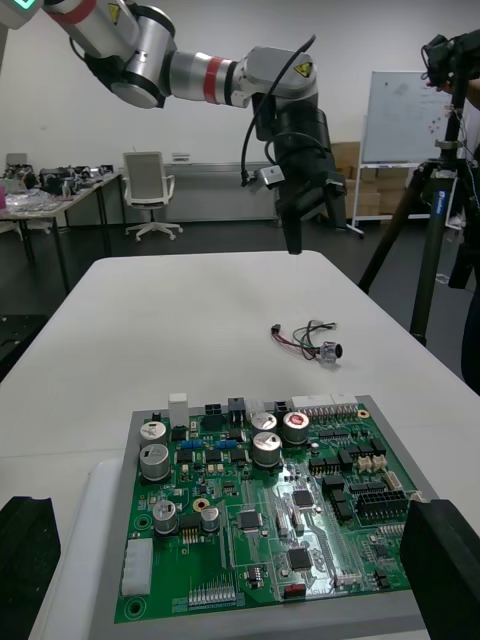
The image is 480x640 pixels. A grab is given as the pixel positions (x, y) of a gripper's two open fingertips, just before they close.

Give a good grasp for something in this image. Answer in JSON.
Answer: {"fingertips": [[103, 573], [175, 565]]}

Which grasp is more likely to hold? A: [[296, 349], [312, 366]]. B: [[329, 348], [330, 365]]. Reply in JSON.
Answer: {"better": "B", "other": "misses"}

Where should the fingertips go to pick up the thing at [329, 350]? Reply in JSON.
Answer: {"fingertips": [[312, 355], [349, 359]]}

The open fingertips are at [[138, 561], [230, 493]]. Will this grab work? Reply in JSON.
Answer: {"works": false, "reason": "blocked"}

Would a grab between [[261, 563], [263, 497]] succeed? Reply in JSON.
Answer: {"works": false, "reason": "misses"}

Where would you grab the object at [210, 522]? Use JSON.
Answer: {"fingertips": [[139, 518], [236, 523]]}

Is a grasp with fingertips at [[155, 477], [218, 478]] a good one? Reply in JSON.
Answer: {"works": false, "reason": "finger_hits_object"}

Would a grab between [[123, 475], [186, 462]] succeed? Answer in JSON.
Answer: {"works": true}

